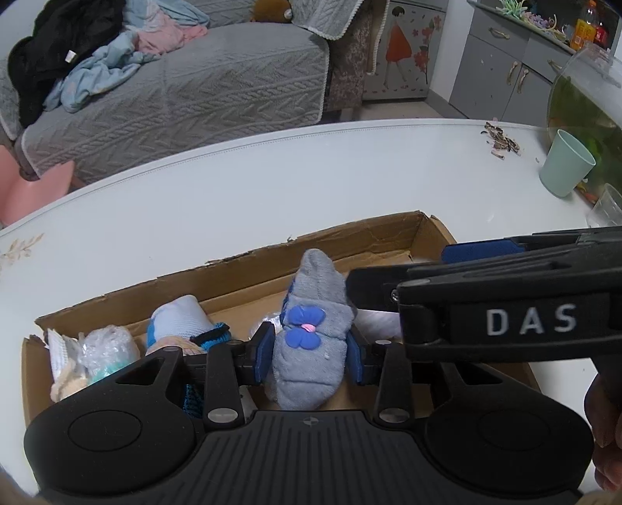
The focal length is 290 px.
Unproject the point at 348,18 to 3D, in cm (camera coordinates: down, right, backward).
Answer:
(-73.9, 9.1, -62.4)

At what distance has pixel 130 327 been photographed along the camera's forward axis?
17.9 cm

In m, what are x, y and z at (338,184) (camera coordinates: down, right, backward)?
(-0.087, 0.021, -0.279)

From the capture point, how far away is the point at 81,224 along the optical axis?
243 millimetres

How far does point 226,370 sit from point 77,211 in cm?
30.7

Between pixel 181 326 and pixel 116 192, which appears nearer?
pixel 181 326

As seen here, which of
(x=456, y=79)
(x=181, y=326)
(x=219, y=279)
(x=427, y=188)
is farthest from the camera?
(x=456, y=79)

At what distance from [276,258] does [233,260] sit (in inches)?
1.13

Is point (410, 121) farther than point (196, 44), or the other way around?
point (196, 44)

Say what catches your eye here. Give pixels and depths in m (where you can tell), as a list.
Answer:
- clear cup (608,205)
- blue bow (311,331): 0.133 m
- mint green cup (566,163)
- glass fish bowl (584,89)
- light blue sock (177,320): 0.153 m
- shallow cardboard box (361,237): 0.213 m

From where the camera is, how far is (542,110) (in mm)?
692

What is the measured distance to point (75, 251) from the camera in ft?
0.746

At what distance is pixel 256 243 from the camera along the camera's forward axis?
0.241 meters

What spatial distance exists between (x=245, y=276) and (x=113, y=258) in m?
0.141

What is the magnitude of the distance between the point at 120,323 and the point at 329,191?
0.210 m

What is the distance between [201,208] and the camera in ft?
0.843

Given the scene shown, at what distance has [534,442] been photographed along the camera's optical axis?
46 millimetres

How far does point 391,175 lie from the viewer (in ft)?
0.953
